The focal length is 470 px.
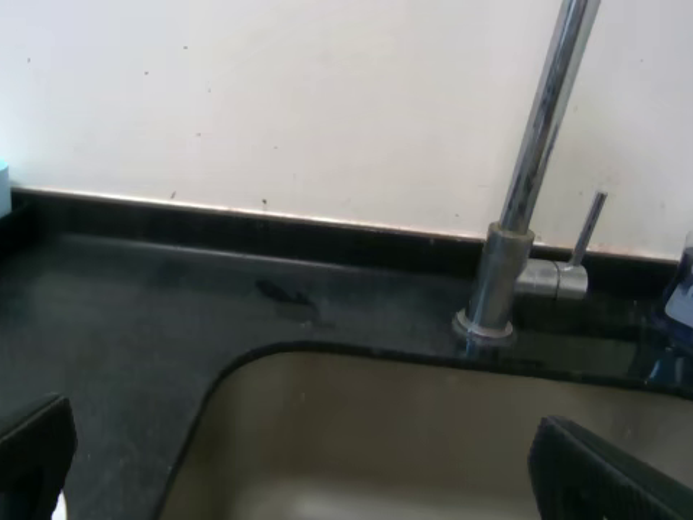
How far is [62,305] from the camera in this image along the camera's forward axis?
0.382 m

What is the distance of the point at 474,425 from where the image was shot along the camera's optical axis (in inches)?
16.72

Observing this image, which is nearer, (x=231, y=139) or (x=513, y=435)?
(x=513, y=435)

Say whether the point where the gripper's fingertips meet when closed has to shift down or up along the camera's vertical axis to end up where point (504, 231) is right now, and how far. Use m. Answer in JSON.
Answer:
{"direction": "up", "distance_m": 0.053}

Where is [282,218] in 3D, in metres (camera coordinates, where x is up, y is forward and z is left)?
(0.044, 0.505, 0.070)

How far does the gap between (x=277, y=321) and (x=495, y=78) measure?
1.010ft

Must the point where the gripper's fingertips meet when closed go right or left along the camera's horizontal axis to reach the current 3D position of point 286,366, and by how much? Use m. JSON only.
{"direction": "left", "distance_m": 0.042}

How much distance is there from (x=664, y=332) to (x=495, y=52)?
1.052 ft

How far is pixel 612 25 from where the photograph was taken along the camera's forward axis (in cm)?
45.2

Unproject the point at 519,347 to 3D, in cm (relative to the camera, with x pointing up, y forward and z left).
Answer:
(-7.8, 43.4, -15.3)

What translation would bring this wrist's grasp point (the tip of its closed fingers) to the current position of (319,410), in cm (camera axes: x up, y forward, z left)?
(-10.3, 31.8, 1.6)

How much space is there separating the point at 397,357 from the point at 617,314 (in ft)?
0.857

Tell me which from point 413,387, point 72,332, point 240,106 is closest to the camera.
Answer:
point 72,332

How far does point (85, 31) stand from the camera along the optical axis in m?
0.439

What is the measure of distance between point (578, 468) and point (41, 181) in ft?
1.891

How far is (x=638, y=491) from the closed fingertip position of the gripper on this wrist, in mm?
57

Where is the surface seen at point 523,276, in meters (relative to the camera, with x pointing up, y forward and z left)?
(-0.014, 0.419, -0.151)

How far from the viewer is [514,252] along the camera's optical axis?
402mm

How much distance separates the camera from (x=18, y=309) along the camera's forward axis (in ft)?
1.211

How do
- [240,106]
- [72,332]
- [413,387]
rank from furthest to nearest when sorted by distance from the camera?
[240,106], [413,387], [72,332]

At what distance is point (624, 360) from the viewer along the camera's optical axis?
17.37 inches

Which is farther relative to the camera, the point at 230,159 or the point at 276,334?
the point at 230,159

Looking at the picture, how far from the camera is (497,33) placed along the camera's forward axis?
1.469ft

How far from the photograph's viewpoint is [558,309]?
1.496 feet

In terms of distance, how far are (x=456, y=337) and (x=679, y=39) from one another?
1.117 feet

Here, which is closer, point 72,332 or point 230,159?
point 72,332

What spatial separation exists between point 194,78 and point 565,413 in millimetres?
463
